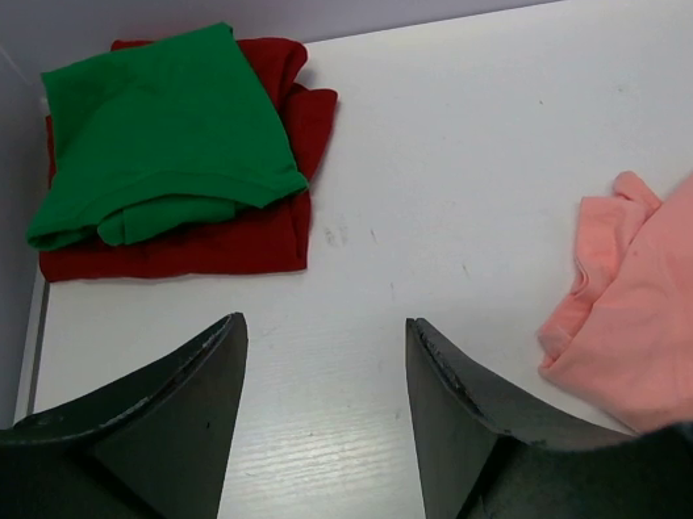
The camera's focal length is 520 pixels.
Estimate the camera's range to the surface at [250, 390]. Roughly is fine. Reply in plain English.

The camera is separated from the surface at [250, 390] by 40 cm.

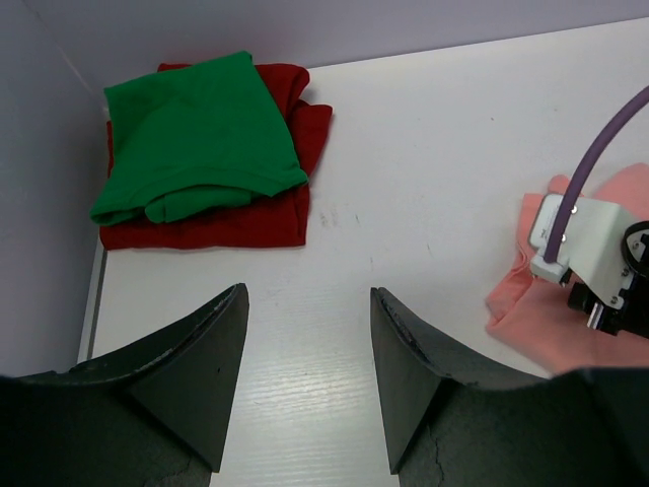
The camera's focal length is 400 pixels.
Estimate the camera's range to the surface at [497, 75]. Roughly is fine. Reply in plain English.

The camera is separated from the surface at [497, 75] by 54 cm.

